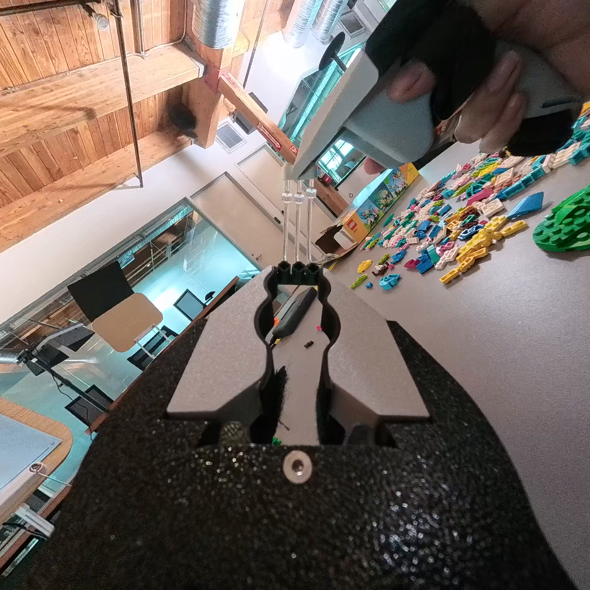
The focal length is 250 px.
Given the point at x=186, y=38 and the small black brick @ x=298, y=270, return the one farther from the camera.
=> The point at x=186, y=38.
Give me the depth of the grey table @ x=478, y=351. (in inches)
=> 6.3 inches.
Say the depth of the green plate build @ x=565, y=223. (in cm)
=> 16.8 centimeters.
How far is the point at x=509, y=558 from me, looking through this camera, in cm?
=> 3.9 centimeters.
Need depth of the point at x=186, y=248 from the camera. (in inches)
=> 156.8 inches.
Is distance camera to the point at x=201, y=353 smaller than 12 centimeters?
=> Yes.
